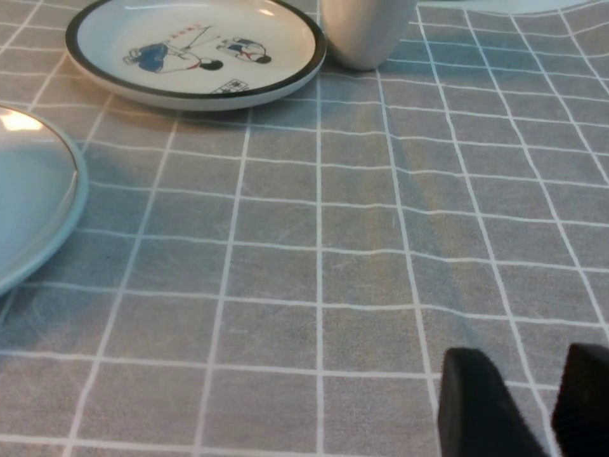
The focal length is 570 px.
Not the pixel distance, the real one: how far is the plate @ (14, 210) from point (602, 88) in mm? Leave out the unit. 448
What's the distance to the plate @ (14, 210) from the camera position in mm? Leave out the unit. 296
So how far is point (436, 306) from point (157, 358) in mm? Leave out the unit. 136
farther from camera: point (602, 88) than point (528, 197)? (yes/no) yes
